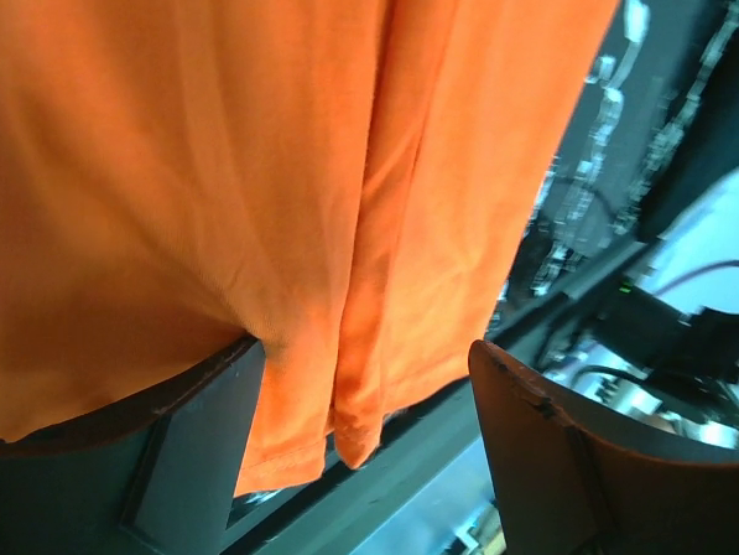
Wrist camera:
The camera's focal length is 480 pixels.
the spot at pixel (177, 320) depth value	0.125 metres
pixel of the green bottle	not in this picture
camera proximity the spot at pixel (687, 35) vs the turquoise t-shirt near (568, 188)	not in this picture
